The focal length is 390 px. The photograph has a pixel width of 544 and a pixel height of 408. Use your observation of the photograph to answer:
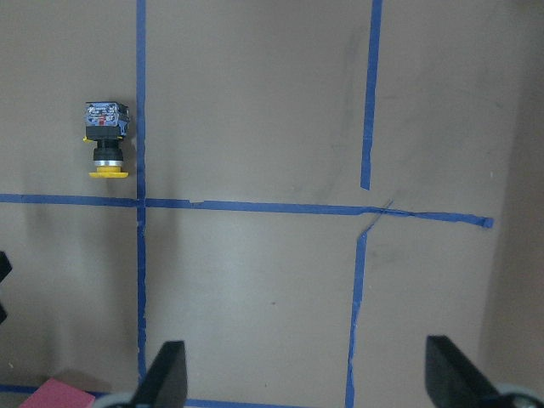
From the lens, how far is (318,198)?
0.421m

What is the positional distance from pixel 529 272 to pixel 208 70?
399mm

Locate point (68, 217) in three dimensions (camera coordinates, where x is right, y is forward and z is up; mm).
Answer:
(-231, 444, -13)

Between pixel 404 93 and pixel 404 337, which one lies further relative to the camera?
pixel 404 337

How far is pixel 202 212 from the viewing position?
43.2cm

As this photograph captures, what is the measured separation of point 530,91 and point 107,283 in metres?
0.493

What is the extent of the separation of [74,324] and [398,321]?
14.52 inches

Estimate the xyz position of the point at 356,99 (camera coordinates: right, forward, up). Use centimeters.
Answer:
(8.6, 40.6, 10.9)

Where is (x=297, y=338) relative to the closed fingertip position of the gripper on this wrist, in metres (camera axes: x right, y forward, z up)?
(0.015, 0.280, -0.091)

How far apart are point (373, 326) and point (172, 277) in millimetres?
230

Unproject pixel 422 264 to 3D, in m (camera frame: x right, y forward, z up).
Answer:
(0.159, 0.421, -0.063)

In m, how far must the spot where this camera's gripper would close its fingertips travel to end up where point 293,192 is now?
0.271

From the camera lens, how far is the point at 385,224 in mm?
419

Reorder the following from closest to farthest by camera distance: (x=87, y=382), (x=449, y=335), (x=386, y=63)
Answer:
(x=386, y=63), (x=449, y=335), (x=87, y=382)

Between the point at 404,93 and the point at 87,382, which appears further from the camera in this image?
the point at 87,382

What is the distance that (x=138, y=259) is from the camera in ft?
1.455

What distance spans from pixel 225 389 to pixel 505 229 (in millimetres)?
353

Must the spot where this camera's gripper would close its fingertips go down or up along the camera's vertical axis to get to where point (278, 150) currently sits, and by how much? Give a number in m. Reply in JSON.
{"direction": "up", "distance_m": 0.116}

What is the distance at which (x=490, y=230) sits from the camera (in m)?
0.411

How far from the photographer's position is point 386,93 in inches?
15.87

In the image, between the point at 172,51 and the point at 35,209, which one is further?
the point at 35,209

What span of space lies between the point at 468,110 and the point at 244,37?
0.789ft

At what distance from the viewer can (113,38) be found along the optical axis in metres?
0.418

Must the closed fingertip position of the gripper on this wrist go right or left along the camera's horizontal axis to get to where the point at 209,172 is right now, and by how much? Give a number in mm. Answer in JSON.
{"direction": "left", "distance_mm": 81}

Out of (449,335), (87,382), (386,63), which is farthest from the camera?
(87,382)

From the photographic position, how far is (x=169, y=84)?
0.419 meters

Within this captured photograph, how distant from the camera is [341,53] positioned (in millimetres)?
402
